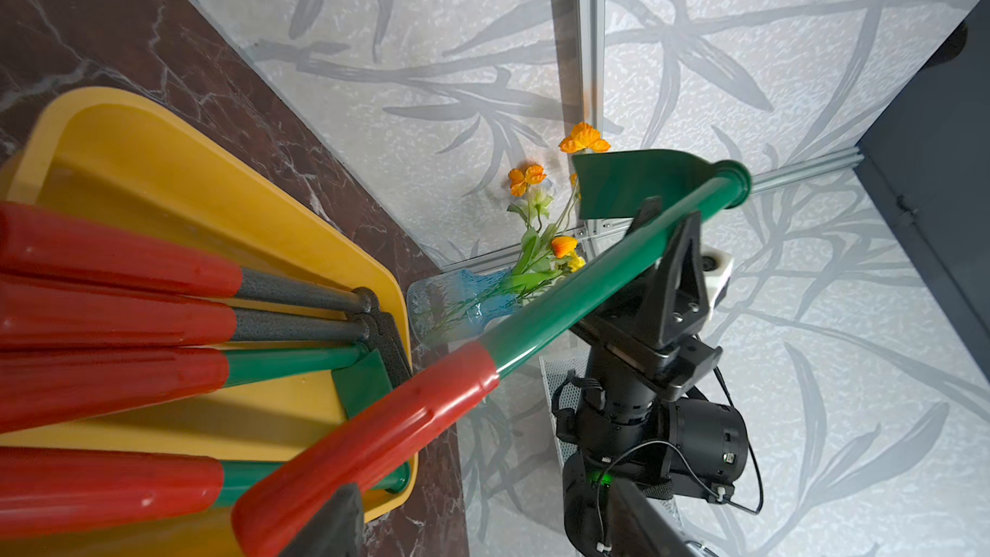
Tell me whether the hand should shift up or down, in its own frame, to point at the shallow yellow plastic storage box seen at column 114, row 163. up
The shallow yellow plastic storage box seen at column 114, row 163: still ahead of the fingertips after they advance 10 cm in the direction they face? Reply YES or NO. YES
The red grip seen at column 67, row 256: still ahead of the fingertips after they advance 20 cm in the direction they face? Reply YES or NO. NO
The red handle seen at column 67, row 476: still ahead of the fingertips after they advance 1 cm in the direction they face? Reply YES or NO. YES
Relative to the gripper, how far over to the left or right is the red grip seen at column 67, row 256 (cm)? left by 16.3
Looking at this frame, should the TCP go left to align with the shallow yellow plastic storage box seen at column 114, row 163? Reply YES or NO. YES
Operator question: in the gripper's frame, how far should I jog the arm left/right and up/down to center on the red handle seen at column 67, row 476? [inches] left by 5.9; down by 1.0
